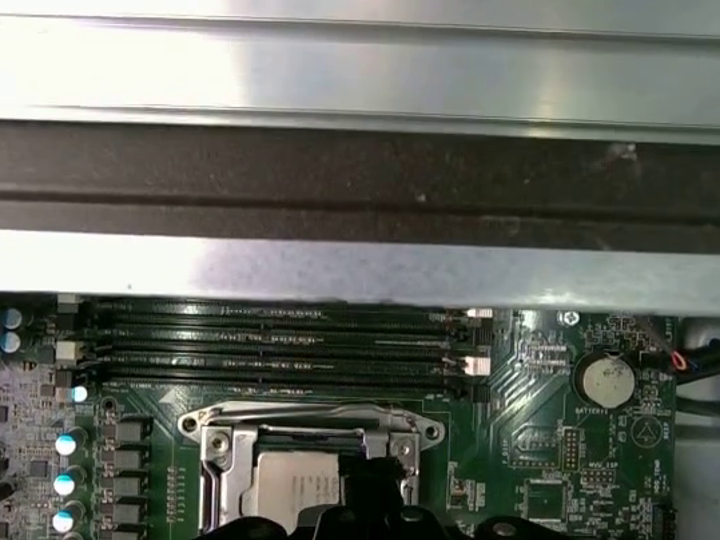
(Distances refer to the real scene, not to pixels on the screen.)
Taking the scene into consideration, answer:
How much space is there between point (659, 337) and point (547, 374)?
42 mm

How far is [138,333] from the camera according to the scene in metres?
0.200

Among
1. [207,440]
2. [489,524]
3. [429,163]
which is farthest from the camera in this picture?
[207,440]

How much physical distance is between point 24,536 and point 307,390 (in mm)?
125

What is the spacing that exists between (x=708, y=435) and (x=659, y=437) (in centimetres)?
3.4

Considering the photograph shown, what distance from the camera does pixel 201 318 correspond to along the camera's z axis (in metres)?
0.201

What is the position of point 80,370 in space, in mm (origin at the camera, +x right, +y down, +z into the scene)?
(-102, 37, 188)

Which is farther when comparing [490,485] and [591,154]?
[490,485]

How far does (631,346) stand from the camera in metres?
0.211

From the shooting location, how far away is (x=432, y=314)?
0.669ft

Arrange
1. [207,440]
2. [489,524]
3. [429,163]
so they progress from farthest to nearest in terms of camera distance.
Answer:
1. [207,440]
2. [489,524]
3. [429,163]

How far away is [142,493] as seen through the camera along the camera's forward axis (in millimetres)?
198

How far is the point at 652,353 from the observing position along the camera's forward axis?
21.0 centimetres

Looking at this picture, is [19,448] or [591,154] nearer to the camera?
[591,154]

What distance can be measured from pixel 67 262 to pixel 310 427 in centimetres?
15.8

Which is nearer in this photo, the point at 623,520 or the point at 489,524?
the point at 489,524

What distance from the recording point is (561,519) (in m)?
0.209

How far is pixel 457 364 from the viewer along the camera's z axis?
0.644ft

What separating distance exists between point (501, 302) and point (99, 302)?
0.176 metres

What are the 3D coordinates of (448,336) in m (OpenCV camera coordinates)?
(0.033, 0.025, 0.203)

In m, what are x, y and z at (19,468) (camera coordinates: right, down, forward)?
(-0.133, 0.077, 0.198)

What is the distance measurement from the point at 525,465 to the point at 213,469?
12.1cm

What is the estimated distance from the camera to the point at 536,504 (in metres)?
0.208
